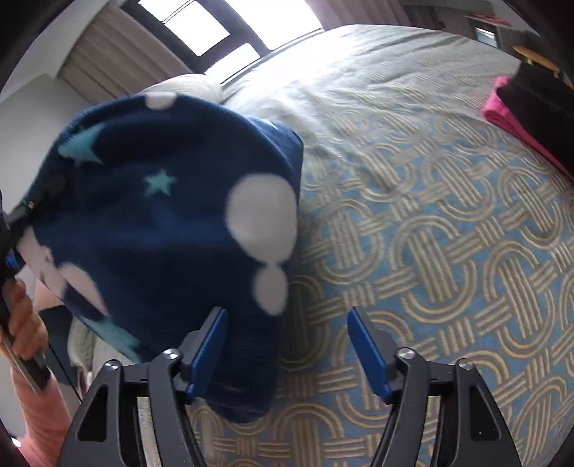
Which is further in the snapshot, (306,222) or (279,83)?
(279,83)

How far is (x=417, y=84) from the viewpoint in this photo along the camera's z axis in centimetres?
25.7

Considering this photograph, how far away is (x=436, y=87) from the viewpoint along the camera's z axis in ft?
0.768

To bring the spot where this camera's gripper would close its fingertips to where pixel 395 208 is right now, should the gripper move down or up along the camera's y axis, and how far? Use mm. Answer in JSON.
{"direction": "up", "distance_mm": 76}

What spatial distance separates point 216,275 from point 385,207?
16.7 cm

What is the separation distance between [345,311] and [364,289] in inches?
0.97

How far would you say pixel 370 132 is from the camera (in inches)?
10.24

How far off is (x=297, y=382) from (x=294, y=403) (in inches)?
0.80

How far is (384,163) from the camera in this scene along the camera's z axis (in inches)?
8.86

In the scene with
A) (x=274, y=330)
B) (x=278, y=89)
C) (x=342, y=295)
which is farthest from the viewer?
(x=278, y=89)

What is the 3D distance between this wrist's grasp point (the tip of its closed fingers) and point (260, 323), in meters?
0.022

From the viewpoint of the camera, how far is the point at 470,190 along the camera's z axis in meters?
0.158

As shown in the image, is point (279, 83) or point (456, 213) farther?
point (279, 83)

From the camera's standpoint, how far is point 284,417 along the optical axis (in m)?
0.156

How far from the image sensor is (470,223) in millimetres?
149

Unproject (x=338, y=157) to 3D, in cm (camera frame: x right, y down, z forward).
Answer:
(6.4, -11.9, 26.7)

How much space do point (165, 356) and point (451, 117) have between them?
37.4cm

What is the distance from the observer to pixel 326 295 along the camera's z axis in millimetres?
194

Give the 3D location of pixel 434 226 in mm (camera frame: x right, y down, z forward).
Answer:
(131, -20, 167)

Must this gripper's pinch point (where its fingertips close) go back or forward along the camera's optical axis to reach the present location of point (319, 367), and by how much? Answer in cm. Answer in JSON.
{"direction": "forward", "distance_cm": 3.7}

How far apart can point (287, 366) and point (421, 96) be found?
1.367ft

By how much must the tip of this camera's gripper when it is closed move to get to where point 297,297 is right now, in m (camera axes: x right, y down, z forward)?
(0.006, 0.011, 0.078)

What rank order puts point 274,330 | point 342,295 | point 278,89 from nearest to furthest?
1. point 274,330
2. point 342,295
3. point 278,89

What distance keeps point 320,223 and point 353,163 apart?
9.1 cm

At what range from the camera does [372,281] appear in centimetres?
17.8

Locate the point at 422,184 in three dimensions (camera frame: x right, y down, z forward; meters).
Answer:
(0.137, -0.066, 0.189)

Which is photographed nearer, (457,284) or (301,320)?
(457,284)
